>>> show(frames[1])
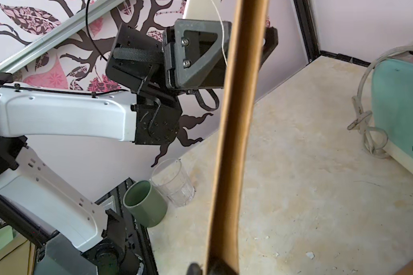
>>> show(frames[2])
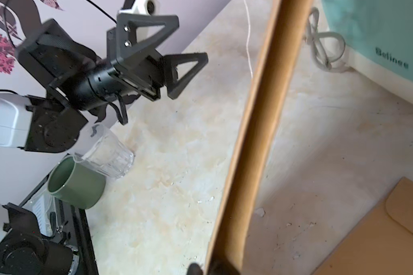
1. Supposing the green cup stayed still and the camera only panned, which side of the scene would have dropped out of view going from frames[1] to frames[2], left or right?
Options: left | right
left
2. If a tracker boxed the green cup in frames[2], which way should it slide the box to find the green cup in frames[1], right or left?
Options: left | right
right
